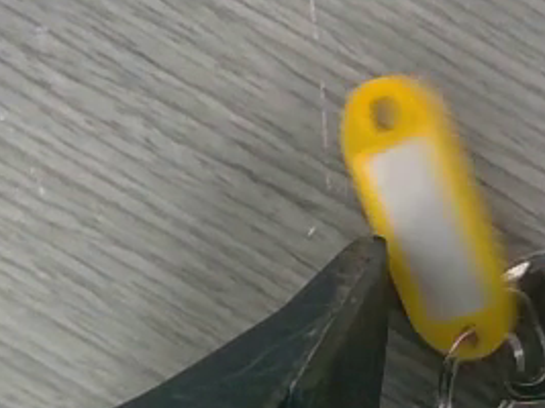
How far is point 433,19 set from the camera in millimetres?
154

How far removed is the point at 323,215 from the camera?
0.508ft

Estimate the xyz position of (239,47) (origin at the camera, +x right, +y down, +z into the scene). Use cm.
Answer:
(-0.5, -2.7, 15.8)

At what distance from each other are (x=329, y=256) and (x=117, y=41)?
0.169 ft

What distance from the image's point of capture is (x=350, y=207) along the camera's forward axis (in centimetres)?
15.4

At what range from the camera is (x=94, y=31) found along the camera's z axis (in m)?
0.16

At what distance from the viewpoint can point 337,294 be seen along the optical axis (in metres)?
0.12

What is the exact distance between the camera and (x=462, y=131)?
15.3 cm

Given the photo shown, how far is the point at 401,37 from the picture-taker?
15.5 centimetres

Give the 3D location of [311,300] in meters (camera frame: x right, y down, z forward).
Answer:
(0.006, 0.013, 0.119)

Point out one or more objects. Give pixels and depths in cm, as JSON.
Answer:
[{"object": "yellow key", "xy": [421, 198], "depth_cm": 13.8}]

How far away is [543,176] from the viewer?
0.495ft

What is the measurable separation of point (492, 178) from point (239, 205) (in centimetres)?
4.4

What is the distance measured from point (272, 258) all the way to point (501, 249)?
0.129 ft

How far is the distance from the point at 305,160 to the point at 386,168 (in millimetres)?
21
